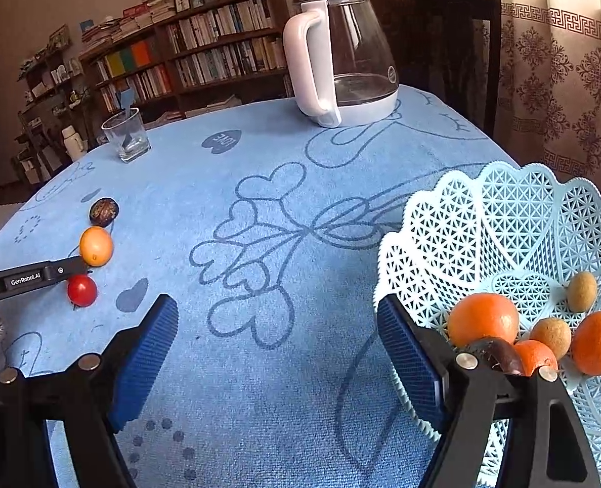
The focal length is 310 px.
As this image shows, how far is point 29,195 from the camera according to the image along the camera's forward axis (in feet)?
8.158

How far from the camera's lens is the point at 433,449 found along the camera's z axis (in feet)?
0.392

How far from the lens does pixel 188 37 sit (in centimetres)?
155.2

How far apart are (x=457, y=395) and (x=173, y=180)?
0.376 metres

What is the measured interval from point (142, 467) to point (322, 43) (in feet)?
1.398

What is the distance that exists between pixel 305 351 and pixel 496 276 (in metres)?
0.139

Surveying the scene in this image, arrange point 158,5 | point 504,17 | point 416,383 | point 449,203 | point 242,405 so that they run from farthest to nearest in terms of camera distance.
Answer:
point 158,5 > point 504,17 > point 449,203 > point 242,405 > point 416,383

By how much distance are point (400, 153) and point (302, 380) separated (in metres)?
0.251

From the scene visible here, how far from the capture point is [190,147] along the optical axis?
432mm

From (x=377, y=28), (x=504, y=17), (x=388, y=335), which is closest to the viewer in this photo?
(x=388, y=335)

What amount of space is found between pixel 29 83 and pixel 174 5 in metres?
1.999

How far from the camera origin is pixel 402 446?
4.93 inches

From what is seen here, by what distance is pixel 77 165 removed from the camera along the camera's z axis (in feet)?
1.602

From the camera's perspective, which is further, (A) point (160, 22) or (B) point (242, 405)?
(A) point (160, 22)

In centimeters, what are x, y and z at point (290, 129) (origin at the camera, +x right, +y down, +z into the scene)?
(-1.3, -15.7, 40.8)

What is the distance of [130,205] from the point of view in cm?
33.7

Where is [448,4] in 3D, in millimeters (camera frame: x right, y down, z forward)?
(573, -852, 789)

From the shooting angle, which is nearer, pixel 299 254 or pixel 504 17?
pixel 299 254

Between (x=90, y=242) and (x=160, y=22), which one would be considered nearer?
(x=90, y=242)

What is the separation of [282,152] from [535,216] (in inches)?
11.01

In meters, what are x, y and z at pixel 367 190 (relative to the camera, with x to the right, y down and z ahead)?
(0.062, -0.048, 0.279)

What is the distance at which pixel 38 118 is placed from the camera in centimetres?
145.9

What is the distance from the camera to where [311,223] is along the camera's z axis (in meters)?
0.259
